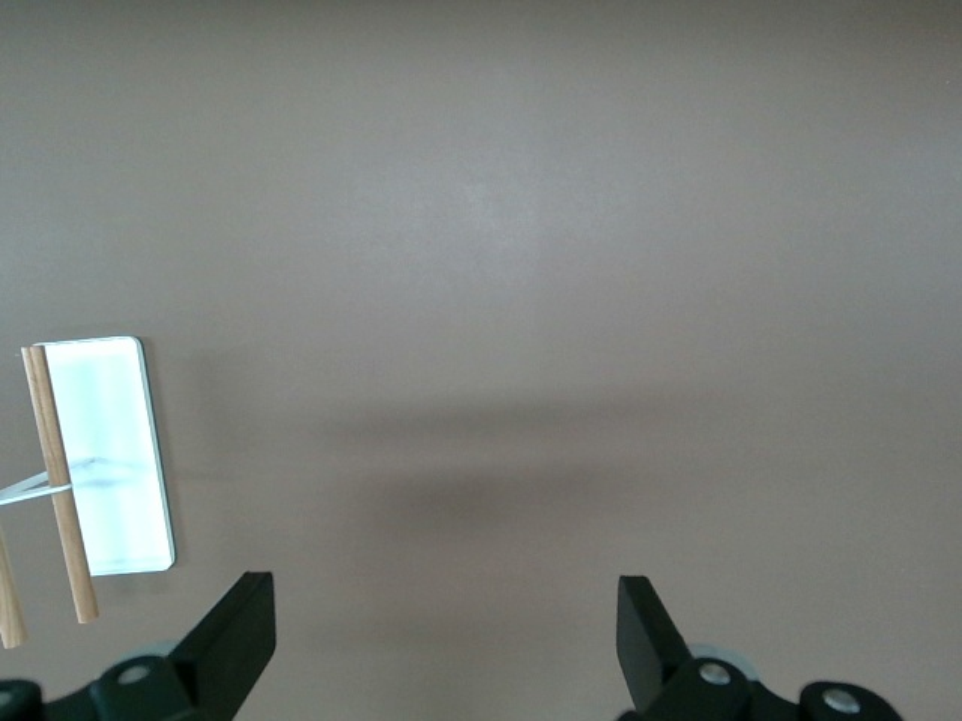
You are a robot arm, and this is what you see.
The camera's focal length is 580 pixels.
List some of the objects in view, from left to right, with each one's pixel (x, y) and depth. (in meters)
1. wooden stick: [36, 367]; 0.474 m
2. white rectangular tablet: [99, 385]; 0.557 m

